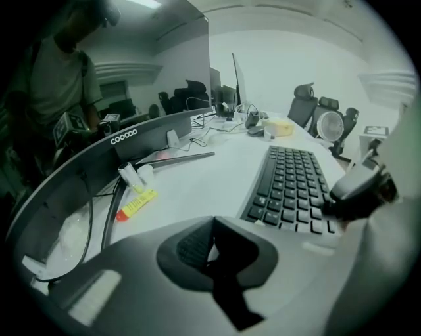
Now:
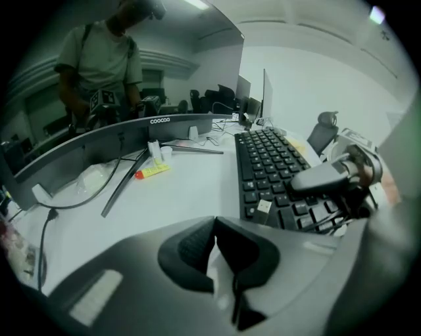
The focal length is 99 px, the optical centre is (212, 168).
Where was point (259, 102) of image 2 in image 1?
[233, 88]
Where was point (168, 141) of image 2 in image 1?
[145, 157]
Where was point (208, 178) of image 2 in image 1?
[208, 193]
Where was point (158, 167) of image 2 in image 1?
[141, 198]
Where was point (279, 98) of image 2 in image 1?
[250, 81]
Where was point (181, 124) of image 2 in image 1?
[156, 131]
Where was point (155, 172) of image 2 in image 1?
[140, 206]
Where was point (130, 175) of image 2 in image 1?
[112, 217]
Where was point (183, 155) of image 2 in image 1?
[167, 169]
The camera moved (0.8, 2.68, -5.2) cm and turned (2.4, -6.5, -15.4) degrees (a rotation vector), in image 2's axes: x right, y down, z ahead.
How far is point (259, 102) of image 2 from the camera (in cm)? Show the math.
Same point in image 1: (233, 88)
Lens distortion: too large to triangulate
Depth by eye ≈ 79.3 cm
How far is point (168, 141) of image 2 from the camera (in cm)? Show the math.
Same point in image 1: (145, 157)
Lens distortion: too large to triangulate
Depth by eye ≈ 32.3 cm
